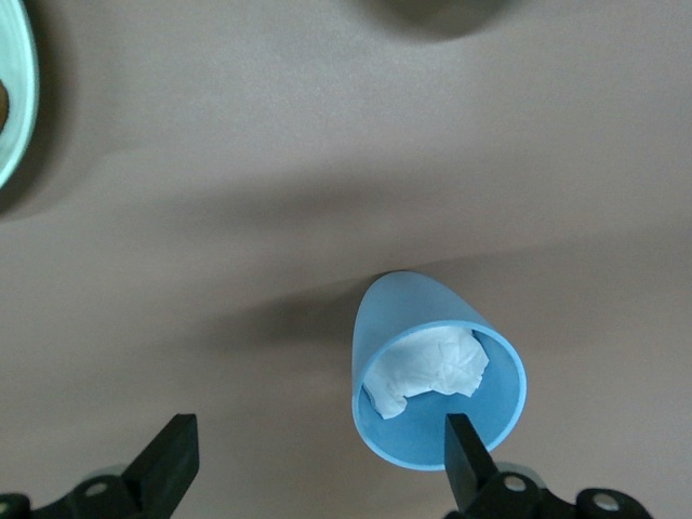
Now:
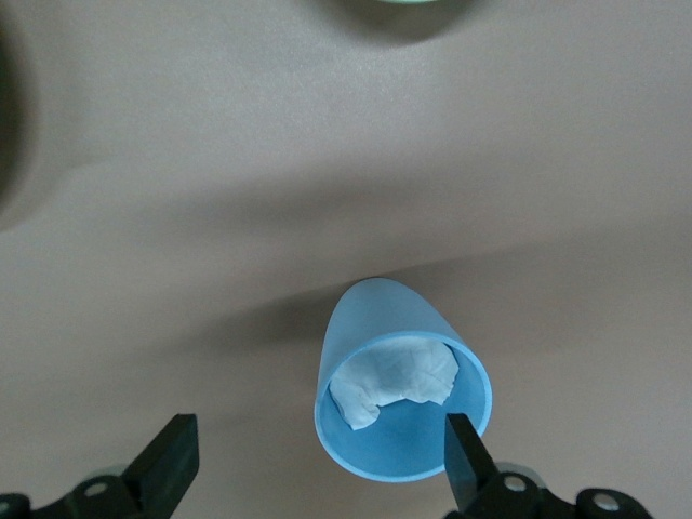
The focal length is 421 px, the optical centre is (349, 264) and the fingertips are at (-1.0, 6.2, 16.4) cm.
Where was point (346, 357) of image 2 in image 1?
[378, 349]
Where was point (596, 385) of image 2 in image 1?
[611, 383]
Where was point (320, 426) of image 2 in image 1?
[358, 415]
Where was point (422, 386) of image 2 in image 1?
[449, 378]
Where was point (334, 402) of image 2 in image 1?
[366, 392]
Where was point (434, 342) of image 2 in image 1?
[462, 334]
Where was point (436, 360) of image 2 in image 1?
[464, 353]
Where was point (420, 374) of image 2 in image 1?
[447, 366]
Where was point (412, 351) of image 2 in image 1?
[441, 344]
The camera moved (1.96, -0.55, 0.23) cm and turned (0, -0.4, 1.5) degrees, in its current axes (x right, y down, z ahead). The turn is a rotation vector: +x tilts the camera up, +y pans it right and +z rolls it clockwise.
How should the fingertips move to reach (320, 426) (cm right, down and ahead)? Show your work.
Match in image 1: (358, 415)
Lens distortion: small
Without the rotation = (358, 415) rotated by (0, 0.4, -1.5) degrees = (365, 415)
Shift in x = 365 - 320 = 45 px
Pixels from centre = 365 - 349 = 16 px
Depth = (focal length * move right - pixels from centre * move ahead) / shift = (421 * 1.96 - 16 * 0.23) / 45 = (825.16 - 3.68) / 45 = 821.48 / 45 = 18.3 cm
Right of the camera = (x - centre x) * depth / focal length = (320 - 349) * 18.3 / 421 = -1.3 cm
Down from the camera = (y - centre y) * depth / focal length = (426 - 264) * 18.3 / 421 = 7.0 cm
Offset = (right, down, depth) - fingertips = (-1.3, 7.0, 18.3) - (-1.0, 6.2, 16.4) = (-0.3, 0.8, 1.9) cm
Between the fingers? no
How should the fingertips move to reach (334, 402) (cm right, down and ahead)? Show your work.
Match in image 1: (366, 392)
Lens distortion: small
Without the rotation = (366, 392) rotated by (0, 0.4, -1.5) degrees = (372, 392)
Shift in x = 372 - 334 = 38 px
Pixels from centre = 372 - 349 = 23 px
Depth = (focal length * move right - pixels from centre * move ahead) / shift = (421 * 1.96 - 23 * 0.23) / 38 = (825.16 - 5.29) / 38 = 819.87 / 38 = 21.6 cm
Right of the camera = (x - centre x) * depth / focal length = (334 - 349) * 21.6 / 421 = -0.8 cm
Down from the camera = (y - centre y) * depth / focal length = (402 - 264) * 21.6 / 421 = 7.1 cm
Offset = (right, down, depth) - fingertips = (-0.8, 7.1, 21.6) - (-1.0, 6.2, 16.4) = (0.2, 0.9, 5.2) cm
Between the fingers? no
